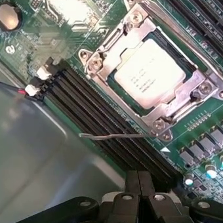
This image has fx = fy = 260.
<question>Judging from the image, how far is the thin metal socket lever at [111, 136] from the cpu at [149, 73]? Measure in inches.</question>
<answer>2.7 in</answer>
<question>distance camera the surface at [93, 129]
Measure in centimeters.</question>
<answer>23.3 cm</answer>
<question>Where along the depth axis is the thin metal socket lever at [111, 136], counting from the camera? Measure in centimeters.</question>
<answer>22.9 cm</answer>
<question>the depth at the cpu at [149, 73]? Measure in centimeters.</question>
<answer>19.0 cm</answer>
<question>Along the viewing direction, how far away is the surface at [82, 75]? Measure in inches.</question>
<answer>8.6 in</answer>
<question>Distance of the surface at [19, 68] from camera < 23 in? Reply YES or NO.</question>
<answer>YES</answer>
